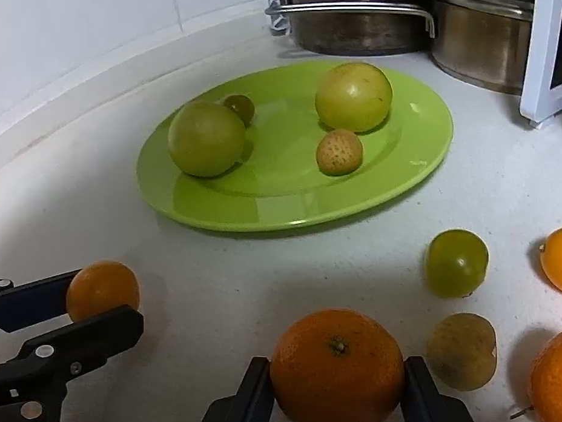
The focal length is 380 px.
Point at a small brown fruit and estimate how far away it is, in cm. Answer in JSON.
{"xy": [339, 150], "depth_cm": 20.4}
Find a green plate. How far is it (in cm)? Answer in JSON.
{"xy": [278, 188], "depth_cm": 21.3}
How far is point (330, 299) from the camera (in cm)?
16.8
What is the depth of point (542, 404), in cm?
10.6
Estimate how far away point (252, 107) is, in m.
0.261
